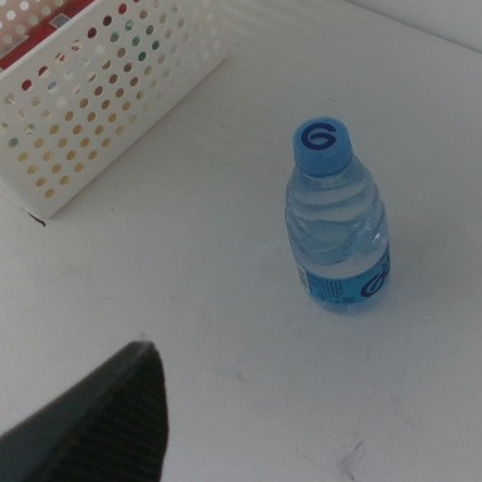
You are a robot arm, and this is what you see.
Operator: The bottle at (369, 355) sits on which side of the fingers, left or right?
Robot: The bottle at (369, 355) is positioned to the gripper's right.
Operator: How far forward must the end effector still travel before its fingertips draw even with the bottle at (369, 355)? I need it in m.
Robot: Along the gripper's pointing direction, the bottle at (369, 355) lies ahead of the fingertips by 0.300 meters.
